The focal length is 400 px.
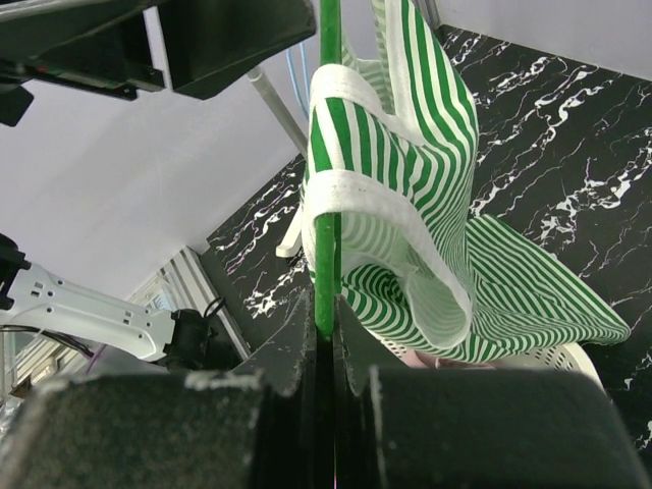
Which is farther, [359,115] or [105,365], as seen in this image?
[105,365]

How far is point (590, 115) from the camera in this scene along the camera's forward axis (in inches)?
23.90

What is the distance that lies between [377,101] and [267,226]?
681 millimetres

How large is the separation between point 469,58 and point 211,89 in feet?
2.456

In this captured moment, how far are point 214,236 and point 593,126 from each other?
0.714 metres

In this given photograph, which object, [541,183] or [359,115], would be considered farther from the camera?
[541,183]

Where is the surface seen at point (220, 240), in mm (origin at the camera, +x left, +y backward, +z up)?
(230, -840, 17)

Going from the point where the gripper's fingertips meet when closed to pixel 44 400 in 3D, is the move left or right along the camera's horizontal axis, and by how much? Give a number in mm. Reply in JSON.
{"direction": "left", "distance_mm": 22}

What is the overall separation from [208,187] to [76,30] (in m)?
0.716

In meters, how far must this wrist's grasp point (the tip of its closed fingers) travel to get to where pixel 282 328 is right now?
0.044

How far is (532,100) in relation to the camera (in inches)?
26.30

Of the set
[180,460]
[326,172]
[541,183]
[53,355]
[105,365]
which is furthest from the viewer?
[53,355]

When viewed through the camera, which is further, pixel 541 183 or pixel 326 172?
pixel 541 183

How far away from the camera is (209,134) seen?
2.506ft

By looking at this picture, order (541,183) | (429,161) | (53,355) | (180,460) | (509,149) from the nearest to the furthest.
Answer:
1. (180,460)
2. (429,161)
3. (541,183)
4. (509,149)
5. (53,355)

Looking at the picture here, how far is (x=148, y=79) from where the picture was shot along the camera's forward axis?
19.0cm

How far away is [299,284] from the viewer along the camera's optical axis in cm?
69.1

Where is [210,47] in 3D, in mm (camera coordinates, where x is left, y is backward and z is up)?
(52, -172, 88)

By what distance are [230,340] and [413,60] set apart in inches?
24.24

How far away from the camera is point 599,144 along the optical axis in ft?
1.895

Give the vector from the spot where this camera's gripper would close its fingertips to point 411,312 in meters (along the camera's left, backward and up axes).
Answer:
(-0.040, -0.040, -0.011)

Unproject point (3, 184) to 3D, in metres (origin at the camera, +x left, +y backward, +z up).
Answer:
(0.521, -0.629, 0.102)

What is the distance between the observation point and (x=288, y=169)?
858 millimetres

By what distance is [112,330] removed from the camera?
49.5 centimetres

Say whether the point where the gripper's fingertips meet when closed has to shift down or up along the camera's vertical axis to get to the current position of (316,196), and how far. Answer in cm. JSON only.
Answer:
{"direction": "up", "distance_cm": 3.4}

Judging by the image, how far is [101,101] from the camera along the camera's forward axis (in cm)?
63.5

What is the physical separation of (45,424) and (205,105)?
775 mm
